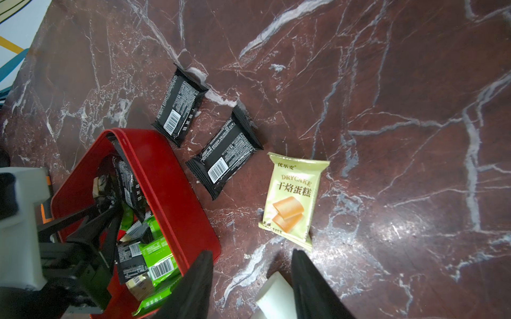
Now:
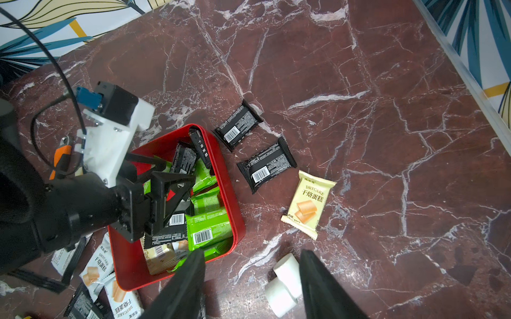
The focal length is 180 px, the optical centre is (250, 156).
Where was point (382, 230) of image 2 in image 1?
[428, 224]
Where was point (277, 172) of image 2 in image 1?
[238, 162]
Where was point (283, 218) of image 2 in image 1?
[261, 226]
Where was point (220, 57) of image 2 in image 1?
[139, 13]
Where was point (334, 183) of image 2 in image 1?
[327, 161]
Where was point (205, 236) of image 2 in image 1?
[164, 268]
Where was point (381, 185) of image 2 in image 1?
[418, 145]
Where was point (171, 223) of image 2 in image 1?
[132, 255]
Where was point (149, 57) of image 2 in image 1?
[74, 49]
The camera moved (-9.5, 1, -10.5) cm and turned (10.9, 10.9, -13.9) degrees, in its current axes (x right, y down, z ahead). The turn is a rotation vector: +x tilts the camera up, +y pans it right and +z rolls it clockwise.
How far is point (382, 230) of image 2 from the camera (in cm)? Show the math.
Same point in image 1: (428, 224)
Lens distortion: small, but non-square pixels can throw off triangulation
Depth: about 25.6 cm
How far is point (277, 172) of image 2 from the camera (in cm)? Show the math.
Same point in image 1: (238, 162)
Lens distortion: small
With the camera's turn undone = (238, 162) rotated by (-10.9, -10.9, 13.9) degrees = (197, 190)
Parallax in x = 197 - 277 = -80 px
Pixels from centre = 197 - 250 = -53 px
Depth = (focal length * move right - pixels from centre * move ahead) / parallax = (180 * (-9.5) - (-53) * (-10.5)) / (-80) = (-1710 - 556.5) / (-80) = -2266.5 / (-80) = 28.3 cm
